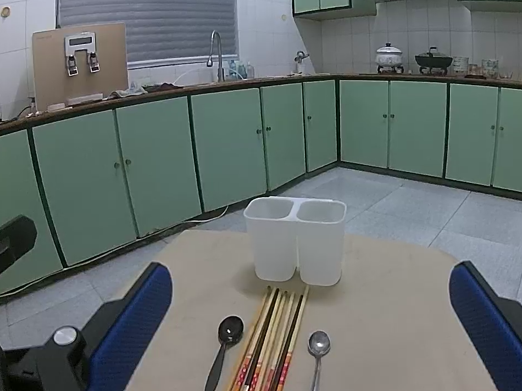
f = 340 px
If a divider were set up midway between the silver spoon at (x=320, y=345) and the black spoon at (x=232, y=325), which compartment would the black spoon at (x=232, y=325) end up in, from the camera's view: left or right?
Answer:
Left
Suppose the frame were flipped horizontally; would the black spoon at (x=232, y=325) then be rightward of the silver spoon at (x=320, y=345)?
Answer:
Yes
